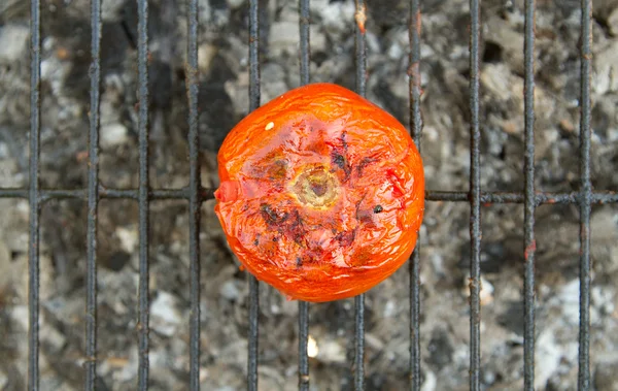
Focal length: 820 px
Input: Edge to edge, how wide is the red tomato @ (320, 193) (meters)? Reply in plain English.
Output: The width of the red tomato @ (320, 193) is 0.067 m.
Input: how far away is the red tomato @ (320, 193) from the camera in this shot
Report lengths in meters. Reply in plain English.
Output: From the lens, the red tomato @ (320, 193) is about 0.255 m away.
